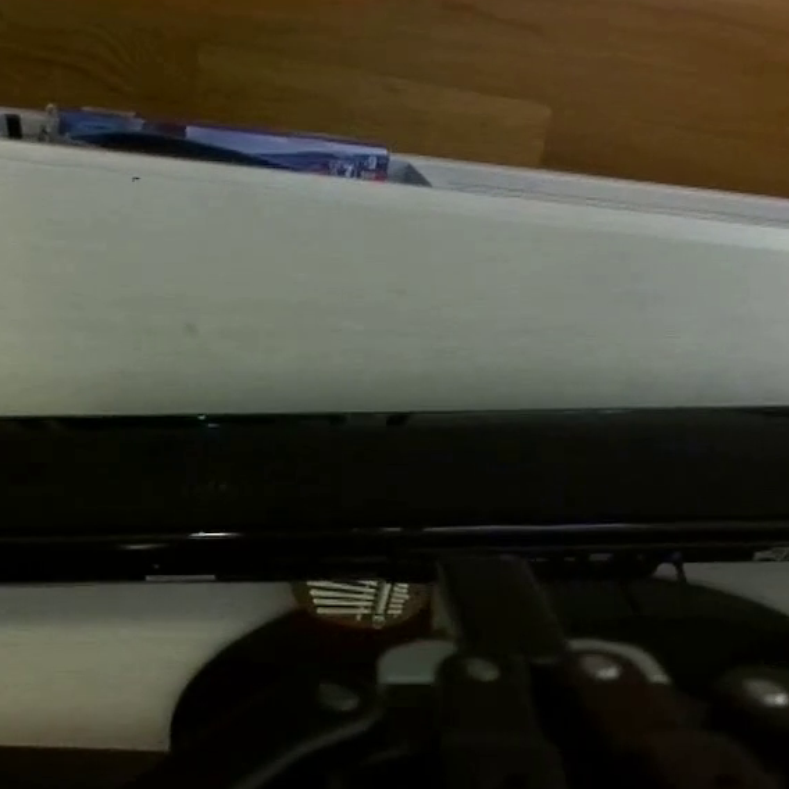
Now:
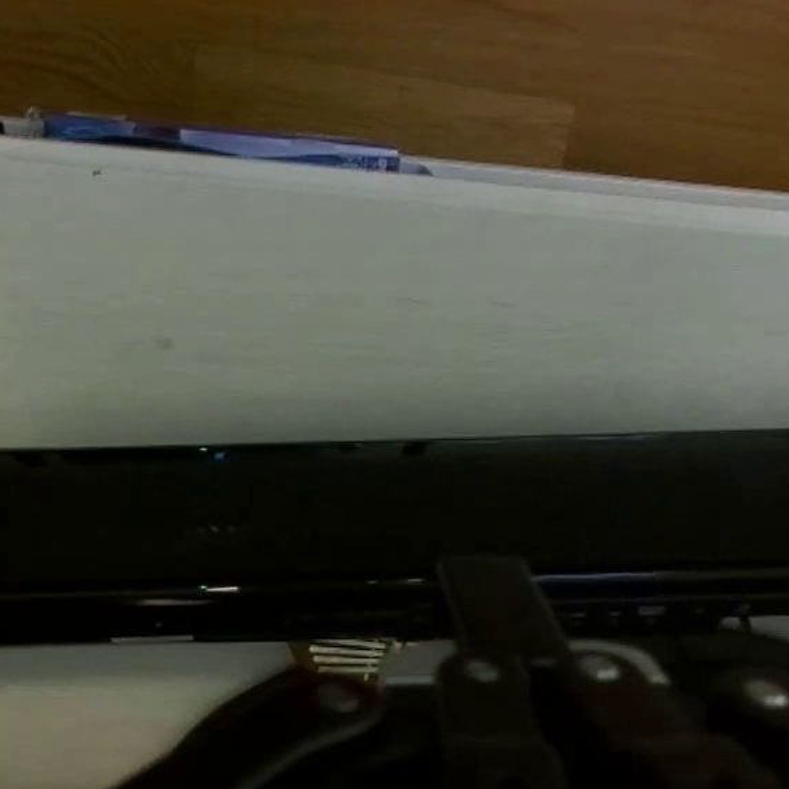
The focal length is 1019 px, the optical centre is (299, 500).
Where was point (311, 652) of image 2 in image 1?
[311, 594]
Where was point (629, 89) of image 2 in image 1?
[604, 93]
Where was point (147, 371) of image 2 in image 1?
[173, 350]
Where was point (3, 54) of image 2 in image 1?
[15, 49]
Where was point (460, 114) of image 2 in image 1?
[446, 113]
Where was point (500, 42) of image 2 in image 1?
[484, 46]
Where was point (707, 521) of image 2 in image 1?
[647, 482]
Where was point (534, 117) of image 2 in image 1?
[515, 117]
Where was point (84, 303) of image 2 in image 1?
[120, 290]
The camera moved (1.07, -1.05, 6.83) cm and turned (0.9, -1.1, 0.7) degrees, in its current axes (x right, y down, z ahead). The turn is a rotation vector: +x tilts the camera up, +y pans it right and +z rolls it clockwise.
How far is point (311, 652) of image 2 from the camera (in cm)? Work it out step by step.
Same point in image 1: (311, 594)
Lens distortion: small
Corrected for the turn = (311, 594) rotated by (-0.9, 1.1, -0.7) degrees = (332, 610)
Parallax in y = 610 - 652 = -42 px
Pixels from centre = 610 - 500 = 110 px
Depth = (focal length · move down - pixels from centre · move ahead) / parallax = (1019 · (-1.05) - 110 · 6.83) / (-42) = (-1069.95 - 751.3) / (-42) = -1821.25 / (-42) = 43.4 cm
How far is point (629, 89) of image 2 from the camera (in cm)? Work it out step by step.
Same point in image 1: (604, 93)
Lens distortion: small
Corrected for the turn = (604, 93) rotated by (-0.9, 1.1, -0.7) degrees = (619, 105)
Parallax in y = 105 - 89 = 16 px
Pixels from centre = 105 - 500 = -395 px
Depth = (focal length · move down - pixels from centre · move ahead) / parallax = (1019 · (-1.05) - (-395) · 6.83) / 16 = (-1069.95 - (-2697.85)) / 16 = 1627.9 / 16 = 101.7 cm
